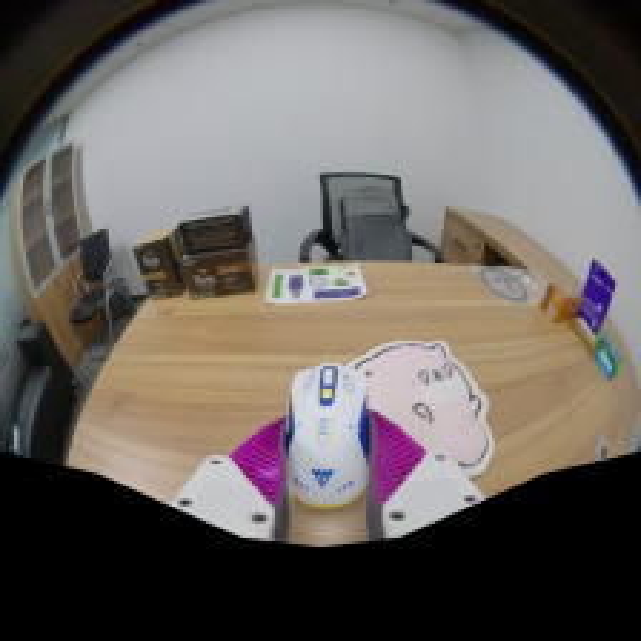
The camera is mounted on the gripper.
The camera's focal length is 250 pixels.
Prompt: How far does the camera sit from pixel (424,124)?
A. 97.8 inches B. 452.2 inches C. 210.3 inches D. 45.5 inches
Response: D

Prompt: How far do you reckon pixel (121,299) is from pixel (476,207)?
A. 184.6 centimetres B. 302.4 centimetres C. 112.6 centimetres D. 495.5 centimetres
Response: B

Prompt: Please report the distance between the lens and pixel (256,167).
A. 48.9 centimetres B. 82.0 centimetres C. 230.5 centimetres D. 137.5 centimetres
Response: D

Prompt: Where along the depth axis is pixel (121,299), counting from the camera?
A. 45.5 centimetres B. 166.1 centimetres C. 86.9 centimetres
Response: B

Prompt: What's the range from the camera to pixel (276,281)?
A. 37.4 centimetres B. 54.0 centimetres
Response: B

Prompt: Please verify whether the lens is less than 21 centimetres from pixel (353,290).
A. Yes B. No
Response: B

